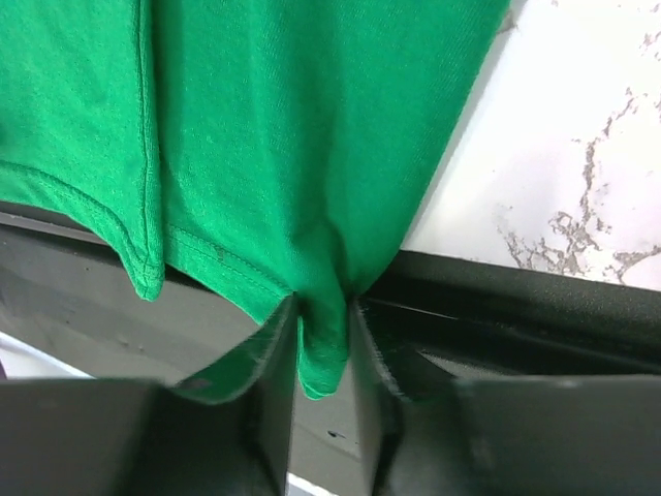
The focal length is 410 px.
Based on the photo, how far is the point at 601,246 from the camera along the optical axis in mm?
96

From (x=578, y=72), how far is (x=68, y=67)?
0.558ft

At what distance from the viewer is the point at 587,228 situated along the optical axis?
9.6 centimetres

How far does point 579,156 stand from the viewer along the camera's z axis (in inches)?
3.52

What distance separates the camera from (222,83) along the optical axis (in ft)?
0.400

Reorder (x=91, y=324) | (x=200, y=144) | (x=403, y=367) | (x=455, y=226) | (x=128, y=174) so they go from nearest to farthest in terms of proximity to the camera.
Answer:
(x=403, y=367) < (x=455, y=226) < (x=200, y=144) < (x=128, y=174) < (x=91, y=324)

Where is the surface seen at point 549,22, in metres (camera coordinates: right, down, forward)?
(0.045, -0.046, 0.081)

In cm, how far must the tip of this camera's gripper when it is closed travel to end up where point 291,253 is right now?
3.1

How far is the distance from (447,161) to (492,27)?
0.032 m

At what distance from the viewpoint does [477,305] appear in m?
0.123

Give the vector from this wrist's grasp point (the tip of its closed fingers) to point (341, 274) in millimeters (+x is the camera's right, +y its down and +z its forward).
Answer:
(6, -13, -19)

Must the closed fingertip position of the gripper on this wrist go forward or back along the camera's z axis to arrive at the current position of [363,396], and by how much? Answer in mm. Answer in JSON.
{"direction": "back", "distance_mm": 48}

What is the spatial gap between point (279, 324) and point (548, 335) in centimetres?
7.8

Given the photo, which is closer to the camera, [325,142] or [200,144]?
[325,142]

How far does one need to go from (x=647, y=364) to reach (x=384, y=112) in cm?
9.6

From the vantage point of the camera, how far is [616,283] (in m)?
0.099

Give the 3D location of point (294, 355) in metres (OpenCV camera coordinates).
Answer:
(-0.011, 0.034, 0.127)

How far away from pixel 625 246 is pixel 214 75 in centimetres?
12.0

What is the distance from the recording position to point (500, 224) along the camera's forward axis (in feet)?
0.347

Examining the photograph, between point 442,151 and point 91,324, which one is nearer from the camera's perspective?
point 442,151

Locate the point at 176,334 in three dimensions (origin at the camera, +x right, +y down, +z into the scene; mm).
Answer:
(-81, 45, 213)

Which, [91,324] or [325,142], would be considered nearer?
[325,142]

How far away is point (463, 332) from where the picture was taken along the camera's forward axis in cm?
13.0

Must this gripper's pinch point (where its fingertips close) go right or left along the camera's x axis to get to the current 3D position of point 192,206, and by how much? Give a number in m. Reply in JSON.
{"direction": "left", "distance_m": 0.049}

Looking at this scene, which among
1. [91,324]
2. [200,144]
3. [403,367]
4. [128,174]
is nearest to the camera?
[403,367]

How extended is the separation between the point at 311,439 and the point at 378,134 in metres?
0.153

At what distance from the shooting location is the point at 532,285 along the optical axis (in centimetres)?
11.0
